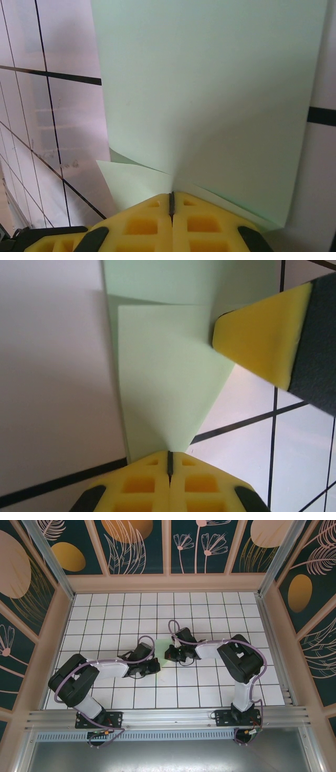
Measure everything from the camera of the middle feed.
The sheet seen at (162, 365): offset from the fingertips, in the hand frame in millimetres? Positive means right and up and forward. (-3, 41, 14)
